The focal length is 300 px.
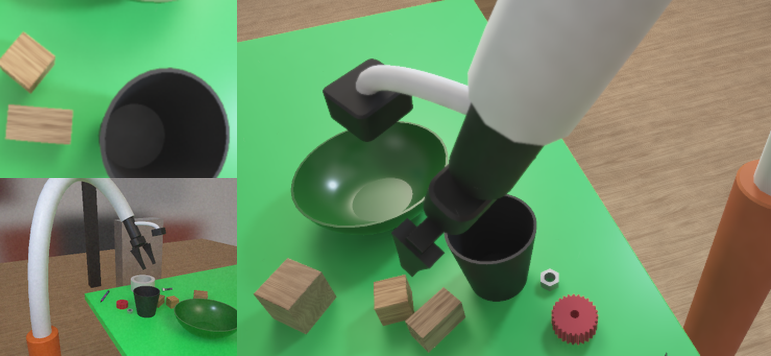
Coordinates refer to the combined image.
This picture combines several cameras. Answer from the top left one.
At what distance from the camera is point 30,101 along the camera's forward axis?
0.251m

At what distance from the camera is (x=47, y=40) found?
0.858 feet

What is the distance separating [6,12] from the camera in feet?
0.838

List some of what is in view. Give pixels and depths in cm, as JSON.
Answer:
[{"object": "cup", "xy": [164, 136], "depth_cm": 27.1}, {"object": "block", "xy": [39, 124], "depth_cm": 22.3}]

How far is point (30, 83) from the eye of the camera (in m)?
0.221

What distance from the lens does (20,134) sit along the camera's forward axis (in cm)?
21.8

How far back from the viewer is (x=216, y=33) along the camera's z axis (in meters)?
0.304
